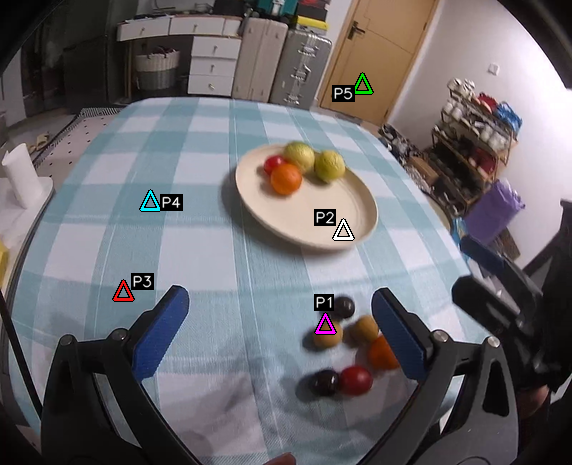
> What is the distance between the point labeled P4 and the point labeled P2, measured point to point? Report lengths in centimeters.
24.6
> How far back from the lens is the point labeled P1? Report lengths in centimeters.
17.4
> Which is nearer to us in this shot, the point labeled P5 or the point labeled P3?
point labeled P3
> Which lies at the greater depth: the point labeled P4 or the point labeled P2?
point labeled P2
